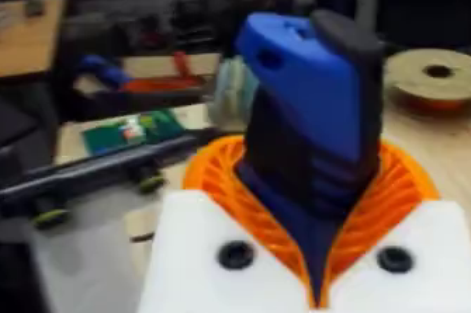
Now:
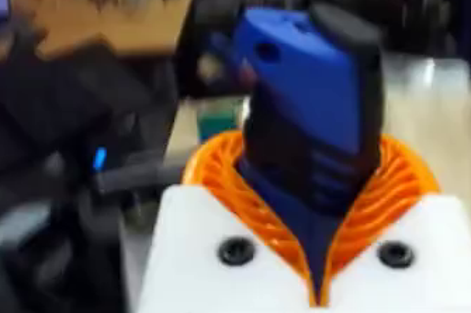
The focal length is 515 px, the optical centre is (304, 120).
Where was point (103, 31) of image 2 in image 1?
out of view
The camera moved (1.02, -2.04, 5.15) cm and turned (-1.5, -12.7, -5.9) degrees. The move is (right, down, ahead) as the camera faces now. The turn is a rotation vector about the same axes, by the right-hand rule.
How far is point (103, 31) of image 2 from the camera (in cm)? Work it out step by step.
In image 1: out of view, so can't triangulate
Estimated depth: about 166.1 cm
